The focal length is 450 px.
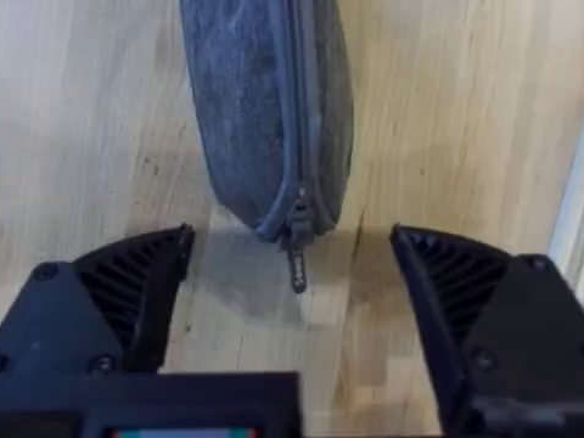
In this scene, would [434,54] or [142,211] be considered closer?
[142,211]

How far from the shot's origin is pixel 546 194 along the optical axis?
0.954ft

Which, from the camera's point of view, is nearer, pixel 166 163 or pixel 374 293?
pixel 166 163

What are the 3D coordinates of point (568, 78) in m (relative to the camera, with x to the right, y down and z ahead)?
(0.181, -0.092, 0.291)

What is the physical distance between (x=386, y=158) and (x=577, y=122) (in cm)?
13.3

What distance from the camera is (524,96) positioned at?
28.6 cm

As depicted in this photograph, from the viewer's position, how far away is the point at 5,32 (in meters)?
0.239

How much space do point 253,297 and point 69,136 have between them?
0.452 ft

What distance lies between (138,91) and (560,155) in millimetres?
267

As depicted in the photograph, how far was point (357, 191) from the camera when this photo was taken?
27.2 centimetres

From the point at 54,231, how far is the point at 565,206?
31.2 centimetres

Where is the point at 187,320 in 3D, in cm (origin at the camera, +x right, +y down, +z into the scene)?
(-6.0, 5.9, 25.9)

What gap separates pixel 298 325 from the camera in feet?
0.882

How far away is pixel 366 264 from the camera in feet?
0.899

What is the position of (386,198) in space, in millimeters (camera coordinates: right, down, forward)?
(58, -12, 274)

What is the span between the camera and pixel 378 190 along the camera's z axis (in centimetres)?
27.4

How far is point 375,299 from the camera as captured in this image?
276mm

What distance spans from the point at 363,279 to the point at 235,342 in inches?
3.37

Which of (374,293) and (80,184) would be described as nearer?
(80,184)

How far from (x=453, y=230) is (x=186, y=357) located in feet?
0.590

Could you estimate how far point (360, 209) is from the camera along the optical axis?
272 mm
